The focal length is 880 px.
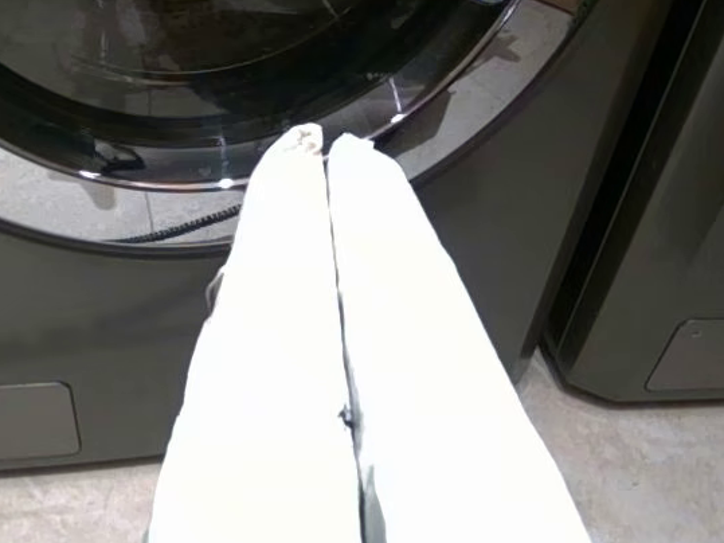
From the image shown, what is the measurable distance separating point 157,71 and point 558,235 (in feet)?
1.232

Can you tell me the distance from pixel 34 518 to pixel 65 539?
0.036 meters

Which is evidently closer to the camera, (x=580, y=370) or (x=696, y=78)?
(x=696, y=78)

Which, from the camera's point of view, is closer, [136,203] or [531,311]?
[136,203]

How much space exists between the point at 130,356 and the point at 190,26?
29.9 cm

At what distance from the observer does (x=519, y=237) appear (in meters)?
0.741

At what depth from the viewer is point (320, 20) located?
1.774 ft

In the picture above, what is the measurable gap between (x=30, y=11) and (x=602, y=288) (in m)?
0.570

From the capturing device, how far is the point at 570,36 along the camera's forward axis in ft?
1.969

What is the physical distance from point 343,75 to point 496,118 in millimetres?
119

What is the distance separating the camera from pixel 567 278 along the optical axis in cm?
90.3

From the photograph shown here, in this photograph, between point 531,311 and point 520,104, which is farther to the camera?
point 531,311

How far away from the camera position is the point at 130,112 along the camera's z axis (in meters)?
0.547

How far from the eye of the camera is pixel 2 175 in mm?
531

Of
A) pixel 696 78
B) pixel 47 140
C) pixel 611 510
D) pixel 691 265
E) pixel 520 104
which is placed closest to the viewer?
pixel 47 140

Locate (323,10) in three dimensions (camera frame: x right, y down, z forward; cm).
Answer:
(-2.5, -16.1, 53.5)

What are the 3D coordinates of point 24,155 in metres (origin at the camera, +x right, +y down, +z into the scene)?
(-0.210, -0.072, 0.523)

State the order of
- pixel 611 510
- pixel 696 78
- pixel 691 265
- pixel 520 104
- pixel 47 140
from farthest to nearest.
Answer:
pixel 611 510 > pixel 691 265 > pixel 696 78 > pixel 520 104 > pixel 47 140

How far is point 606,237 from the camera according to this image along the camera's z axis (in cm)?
82.0

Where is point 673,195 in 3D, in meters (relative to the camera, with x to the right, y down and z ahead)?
(0.249, -0.064, 0.752)

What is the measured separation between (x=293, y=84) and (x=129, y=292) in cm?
20.5

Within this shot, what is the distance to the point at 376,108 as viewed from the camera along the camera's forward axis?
59.1cm

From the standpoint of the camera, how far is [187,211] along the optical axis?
59.2 centimetres
